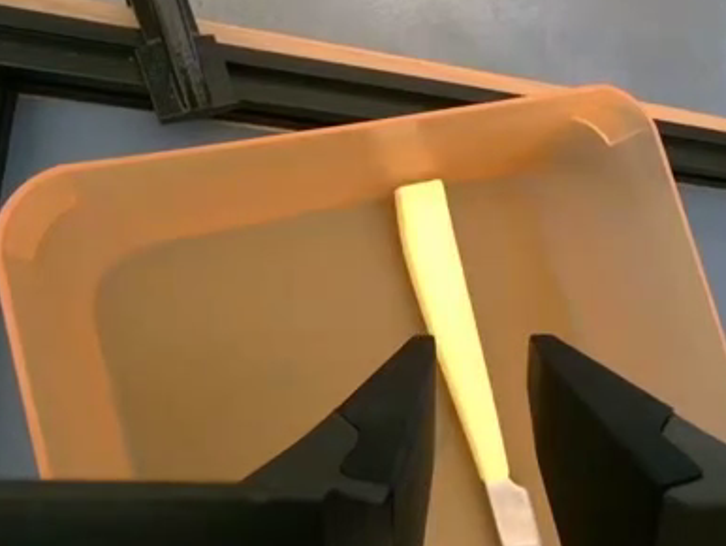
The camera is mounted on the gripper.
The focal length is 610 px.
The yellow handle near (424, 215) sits 0.22 metres from the camera.
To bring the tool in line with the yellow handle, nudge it left.
